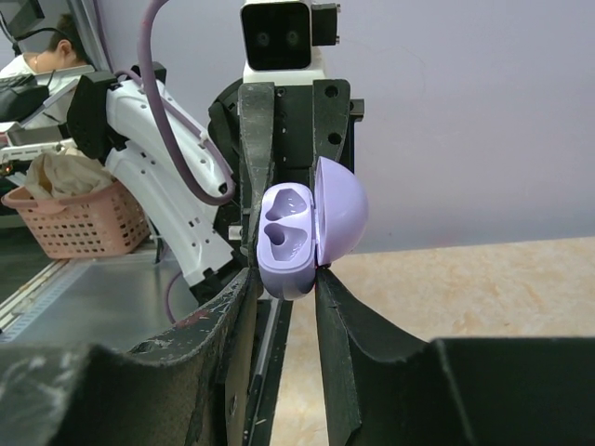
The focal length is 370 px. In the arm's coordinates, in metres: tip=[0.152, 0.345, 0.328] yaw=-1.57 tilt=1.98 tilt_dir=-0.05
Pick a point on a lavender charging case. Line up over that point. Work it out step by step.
Lavender charging case: at (307, 231)
Where the gripper would land: (288, 275)
Offset right in the picture: about 0.009 m
Offset up in the picture: about -0.007 m (measured in the arm's xy plane; from this camera angle, the point appears above the landing spot)
Picture right, in the arm's axes = (cos(yaw), sin(yaw)) = (cos(-1.57), sin(-1.57)) = (0.001, -1.000)
Picture up, in the arm's axes = (-sin(yaw), cos(yaw)) = (1.000, 0.001)
Move = offset right * picture right + offset up * picture up = 0.009 * (0.001, -1.000) + (-0.007) * (1.000, 0.001) = (-0.007, -0.009) m
Goal = tip + move = (0.152, 0.345) + (-0.007, -0.009) = (0.145, 0.336) m
Length of the move = sqrt((-0.007)^2 + (-0.009)^2) = 0.011 m
Already lined up (within 0.02 m)? 0.011 < 0.02, so yes
